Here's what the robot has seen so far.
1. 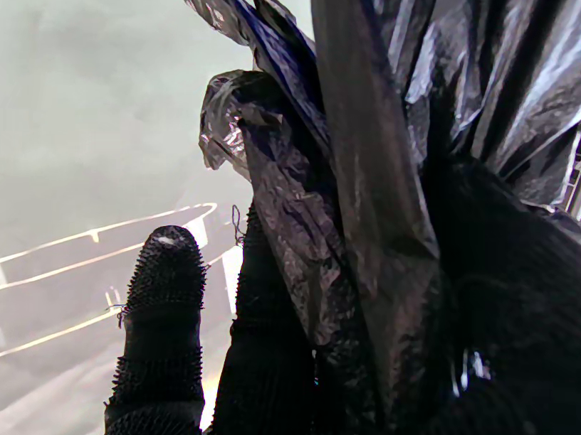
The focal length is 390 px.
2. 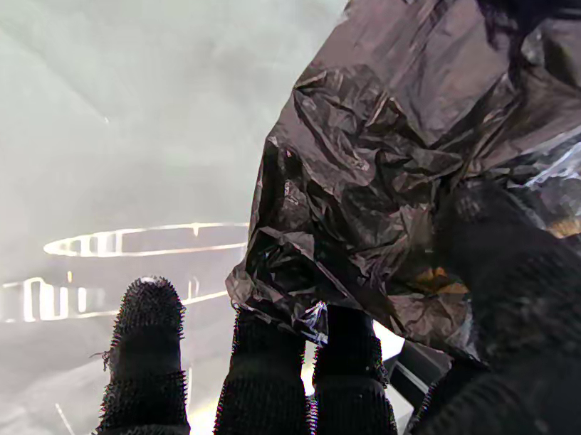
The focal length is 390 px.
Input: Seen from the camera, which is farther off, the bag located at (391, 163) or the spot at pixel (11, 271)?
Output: The spot at pixel (11, 271)
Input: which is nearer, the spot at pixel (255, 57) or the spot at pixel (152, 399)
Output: The spot at pixel (152, 399)
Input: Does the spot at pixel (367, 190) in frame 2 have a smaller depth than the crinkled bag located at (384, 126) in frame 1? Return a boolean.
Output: False
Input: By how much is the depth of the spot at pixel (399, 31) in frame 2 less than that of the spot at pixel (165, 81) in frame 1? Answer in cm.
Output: 48.8cm
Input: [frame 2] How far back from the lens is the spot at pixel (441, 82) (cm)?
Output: 8.2cm
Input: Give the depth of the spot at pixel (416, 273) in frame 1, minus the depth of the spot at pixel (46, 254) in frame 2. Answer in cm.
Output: -44.4cm
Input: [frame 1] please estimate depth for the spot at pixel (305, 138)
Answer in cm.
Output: 8.3cm
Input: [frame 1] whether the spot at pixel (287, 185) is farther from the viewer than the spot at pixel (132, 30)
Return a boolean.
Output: False
